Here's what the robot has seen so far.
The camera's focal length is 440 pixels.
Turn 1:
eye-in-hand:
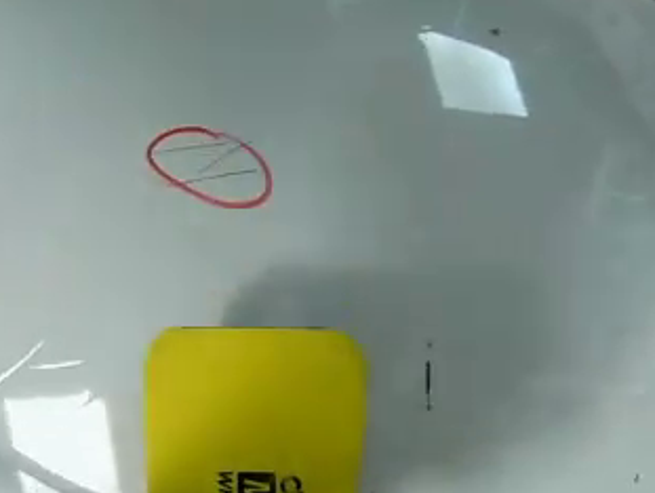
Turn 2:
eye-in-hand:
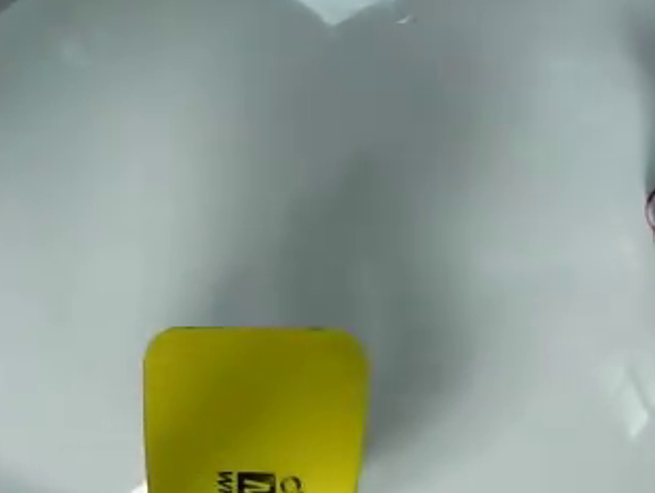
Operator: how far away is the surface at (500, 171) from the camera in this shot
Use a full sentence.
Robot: The estimated depth of the surface at (500, 171) from the camera is 18.0 centimetres.
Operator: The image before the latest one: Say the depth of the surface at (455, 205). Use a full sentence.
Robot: In camera coordinates, the surface at (455, 205) has a depth of 16.2 centimetres.
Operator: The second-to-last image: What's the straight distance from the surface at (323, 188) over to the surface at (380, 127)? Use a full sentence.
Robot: The surface at (323, 188) and the surface at (380, 127) sit about 3.4 centimetres from each other.
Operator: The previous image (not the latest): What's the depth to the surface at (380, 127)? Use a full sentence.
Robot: The camera sees the surface at (380, 127) at a depth of 16.2 centimetres.
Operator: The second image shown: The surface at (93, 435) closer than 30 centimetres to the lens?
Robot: yep
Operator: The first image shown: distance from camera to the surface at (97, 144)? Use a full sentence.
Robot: The surface at (97, 144) is at a depth of 14.4 centimetres.
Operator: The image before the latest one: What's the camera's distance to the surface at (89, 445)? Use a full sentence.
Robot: The depth of the surface at (89, 445) is 12.6 centimetres.
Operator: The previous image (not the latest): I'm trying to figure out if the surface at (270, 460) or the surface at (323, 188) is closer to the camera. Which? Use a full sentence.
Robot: Checking the surface at (270, 460) against the surface at (323, 188), the one with less depth is the surface at (270, 460).
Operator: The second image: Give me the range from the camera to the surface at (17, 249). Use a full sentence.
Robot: The z-distance from the camera to the surface at (17, 249) is 14.4 centimetres.
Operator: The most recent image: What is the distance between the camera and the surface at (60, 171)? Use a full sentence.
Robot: From where the picture was taken, the surface at (60, 171) is about 15.3 centimetres away.
